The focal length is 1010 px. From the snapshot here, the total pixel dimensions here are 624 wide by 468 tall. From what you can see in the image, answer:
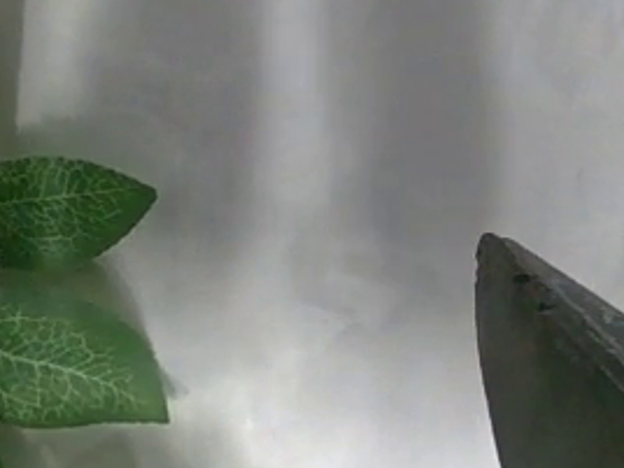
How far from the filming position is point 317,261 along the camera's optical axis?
164mm

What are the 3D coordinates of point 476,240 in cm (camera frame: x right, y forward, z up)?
(2.6, 16.1, -0.1)

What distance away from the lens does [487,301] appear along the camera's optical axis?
0.475 feet

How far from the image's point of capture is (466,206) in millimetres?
159

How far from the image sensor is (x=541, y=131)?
0.153 meters

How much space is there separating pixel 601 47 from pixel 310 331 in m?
0.065

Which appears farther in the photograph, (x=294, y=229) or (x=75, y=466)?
(x=75, y=466)

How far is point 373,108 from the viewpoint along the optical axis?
0.501 ft

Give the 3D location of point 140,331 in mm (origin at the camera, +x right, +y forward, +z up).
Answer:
(-29, 171, -16)

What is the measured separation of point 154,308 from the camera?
16.9 centimetres

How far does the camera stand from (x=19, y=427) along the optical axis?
0.545ft

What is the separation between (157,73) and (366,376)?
6.2 cm

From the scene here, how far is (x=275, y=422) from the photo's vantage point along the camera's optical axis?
0.178 metres

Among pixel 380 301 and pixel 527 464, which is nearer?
pixel 527 464

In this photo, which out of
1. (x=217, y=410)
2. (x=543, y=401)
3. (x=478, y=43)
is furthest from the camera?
(x=217, y=410)

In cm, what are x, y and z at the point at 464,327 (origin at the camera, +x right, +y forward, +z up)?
(2.5, 16.8, -1.5)

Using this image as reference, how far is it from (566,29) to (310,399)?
7.5cm

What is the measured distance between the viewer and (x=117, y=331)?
16.6cm

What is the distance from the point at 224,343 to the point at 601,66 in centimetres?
7.5

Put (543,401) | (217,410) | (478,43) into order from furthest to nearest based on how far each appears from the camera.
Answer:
(217,410) → (478,43) → (543,401)

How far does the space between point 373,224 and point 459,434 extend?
42mm

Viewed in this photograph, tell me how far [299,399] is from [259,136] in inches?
1.89

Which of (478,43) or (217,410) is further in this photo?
(217,410)
